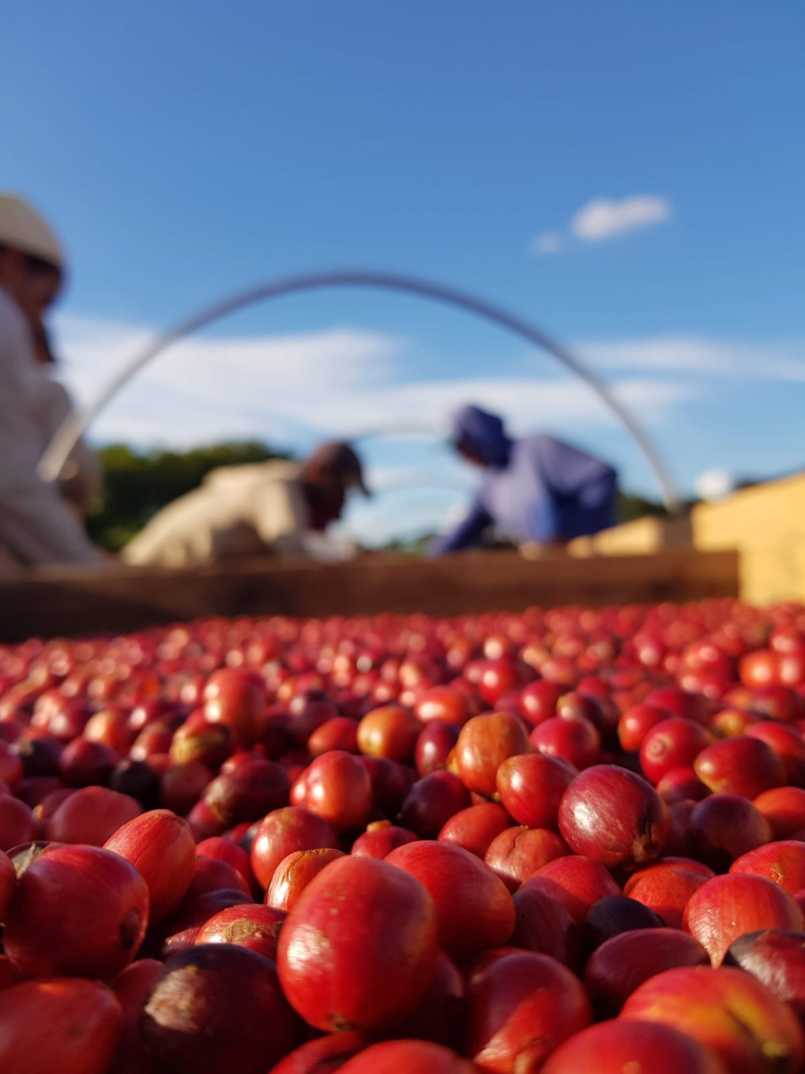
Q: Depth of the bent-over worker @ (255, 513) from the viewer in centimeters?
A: 486 centimetres.
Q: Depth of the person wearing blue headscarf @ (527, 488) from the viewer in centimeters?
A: 476 centimetres.
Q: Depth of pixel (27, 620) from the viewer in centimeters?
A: 333 centimetres.
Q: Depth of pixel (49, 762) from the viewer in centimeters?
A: 226 centimetres.
